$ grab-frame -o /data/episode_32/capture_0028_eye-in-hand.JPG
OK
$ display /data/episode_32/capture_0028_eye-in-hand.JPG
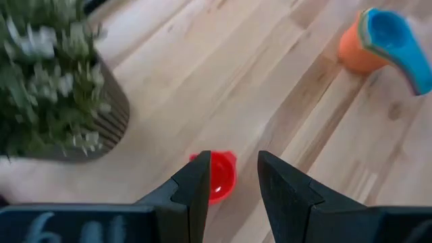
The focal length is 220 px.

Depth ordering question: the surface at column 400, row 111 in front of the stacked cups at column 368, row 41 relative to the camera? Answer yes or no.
No.

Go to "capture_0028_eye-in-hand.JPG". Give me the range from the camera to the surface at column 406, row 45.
~0.31 m.

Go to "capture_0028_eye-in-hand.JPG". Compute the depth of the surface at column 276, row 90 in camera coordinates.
~0.34 m.

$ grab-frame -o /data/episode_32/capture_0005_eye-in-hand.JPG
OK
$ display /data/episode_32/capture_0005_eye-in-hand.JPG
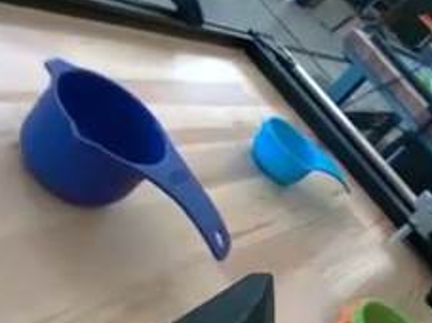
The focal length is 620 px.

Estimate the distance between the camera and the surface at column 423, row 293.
~0.64 m.

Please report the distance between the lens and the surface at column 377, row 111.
~2.00 m.

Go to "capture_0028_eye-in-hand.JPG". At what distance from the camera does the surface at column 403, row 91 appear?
~0.36 m.

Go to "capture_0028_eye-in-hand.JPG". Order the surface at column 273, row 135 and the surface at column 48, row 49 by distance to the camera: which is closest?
The surface at column 48, row 49.

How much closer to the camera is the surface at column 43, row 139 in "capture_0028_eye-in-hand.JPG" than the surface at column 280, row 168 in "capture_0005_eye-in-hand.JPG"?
0.43 m.

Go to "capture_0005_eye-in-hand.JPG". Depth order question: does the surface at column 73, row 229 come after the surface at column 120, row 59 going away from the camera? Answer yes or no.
No.

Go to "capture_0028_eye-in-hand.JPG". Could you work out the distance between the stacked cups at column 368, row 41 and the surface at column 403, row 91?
~0.13 m.

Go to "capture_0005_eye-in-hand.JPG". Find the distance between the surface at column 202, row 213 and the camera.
~0.37 m.

